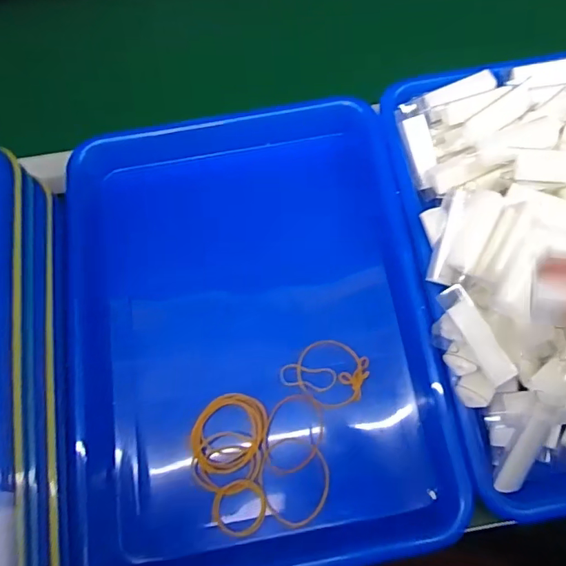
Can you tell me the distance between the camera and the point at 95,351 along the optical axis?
35.5 centimetres

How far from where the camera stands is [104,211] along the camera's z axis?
0.392 metres

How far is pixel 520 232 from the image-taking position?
0.292 meters

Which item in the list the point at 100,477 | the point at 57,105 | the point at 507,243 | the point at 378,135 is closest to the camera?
the point at 507,243

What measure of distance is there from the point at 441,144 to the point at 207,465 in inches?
11.61

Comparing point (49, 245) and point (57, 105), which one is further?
point (57, 105)

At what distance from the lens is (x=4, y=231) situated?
0.314m

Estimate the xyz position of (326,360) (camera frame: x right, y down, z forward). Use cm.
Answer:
(3.3, 5.6, 34.2)

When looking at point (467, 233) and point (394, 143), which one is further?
point (394, 143)

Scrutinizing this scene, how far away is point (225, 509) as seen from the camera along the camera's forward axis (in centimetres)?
32.1

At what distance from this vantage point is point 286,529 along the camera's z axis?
316 millimetres

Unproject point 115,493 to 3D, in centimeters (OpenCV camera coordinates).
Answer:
(-11.1, 14.2, 33.5)

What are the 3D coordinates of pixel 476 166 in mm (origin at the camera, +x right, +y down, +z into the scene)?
(144, -86, 336)

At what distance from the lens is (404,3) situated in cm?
129.5

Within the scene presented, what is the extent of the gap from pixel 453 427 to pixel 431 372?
0.037m

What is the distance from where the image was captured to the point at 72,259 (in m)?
0.366

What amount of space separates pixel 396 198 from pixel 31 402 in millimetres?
275

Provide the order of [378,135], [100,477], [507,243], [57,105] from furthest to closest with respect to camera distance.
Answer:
[57,105] → [378,135] → [100,477] → [507,243]

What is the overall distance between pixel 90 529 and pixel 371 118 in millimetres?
348

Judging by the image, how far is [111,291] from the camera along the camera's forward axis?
1.247 ft

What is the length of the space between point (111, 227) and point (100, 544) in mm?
225

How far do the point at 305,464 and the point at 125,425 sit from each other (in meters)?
0.132
